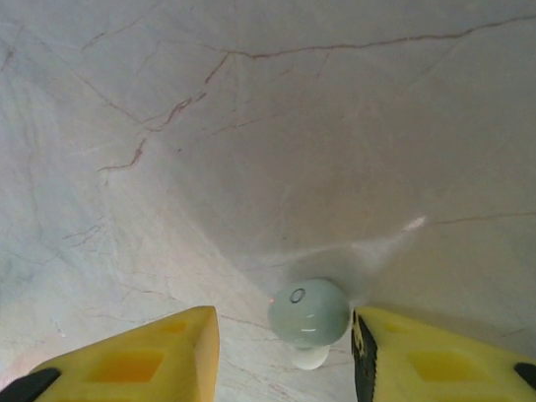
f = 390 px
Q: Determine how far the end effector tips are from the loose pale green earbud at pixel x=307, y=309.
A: about 0.7 cm
